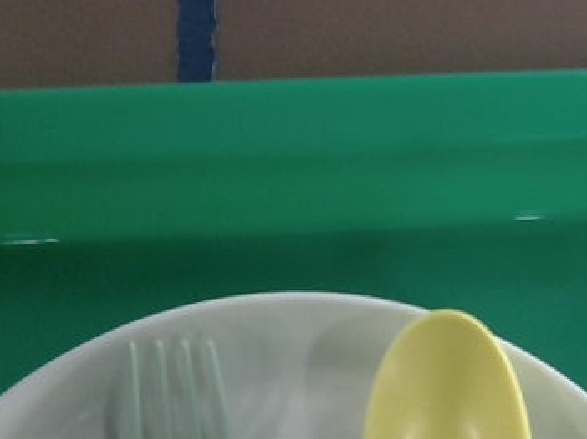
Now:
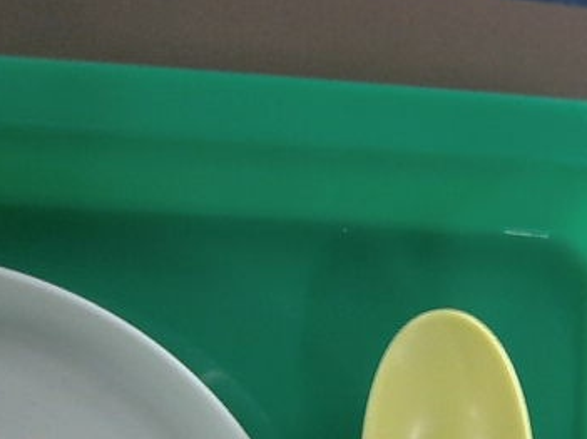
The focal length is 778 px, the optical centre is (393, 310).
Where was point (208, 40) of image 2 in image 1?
[483, 42]
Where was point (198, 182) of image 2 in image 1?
[519, 189]
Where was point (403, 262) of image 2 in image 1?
out of view
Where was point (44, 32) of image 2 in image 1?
[318, 51]
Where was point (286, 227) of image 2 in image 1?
out of view
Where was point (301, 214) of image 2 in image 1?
out of view
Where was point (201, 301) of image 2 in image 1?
[518, 308]
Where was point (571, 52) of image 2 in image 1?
out of view
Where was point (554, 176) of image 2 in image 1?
out of view
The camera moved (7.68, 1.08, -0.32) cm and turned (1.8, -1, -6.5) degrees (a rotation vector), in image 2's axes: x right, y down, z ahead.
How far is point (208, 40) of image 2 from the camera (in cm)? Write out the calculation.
In image 1: (483, 42)
Lens distortion: small
Without the rotation = (483, 42) rotated by (-1.8, 1, 6.5) degrees = (524, 81)
Shift in x = 524 - 208 = 316 px
Pixels from centre = 524 - 393 = 131 px
Depth = (focal length * move right - pixels from centre * move ahead) / shift = (778 * 7.68 - 131 * (-0.32)) / 316 = (5975.04 - (-41.92)) / 316 = 6016.96 / 316 = 19.0 cm
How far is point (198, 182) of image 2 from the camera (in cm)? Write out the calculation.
In image 1: (519, 189)
Lens distortion: small
Without the rotation = (519, 189) rotated by (-1.8, 1, 6.5) degrees = (544, 229)
Shift in x = 544 - 198 = 346 px
Pixels from centre = 544 - 393 = 151 px
Depth = (focal length * move right - pixels from centre * move ahead) / shift = (778 * 7.68 - 151 * (-0.32)) / 346 = (5975.04 - (-48.32)) / 346 = 6023.36 / 346 = 17.4 cm
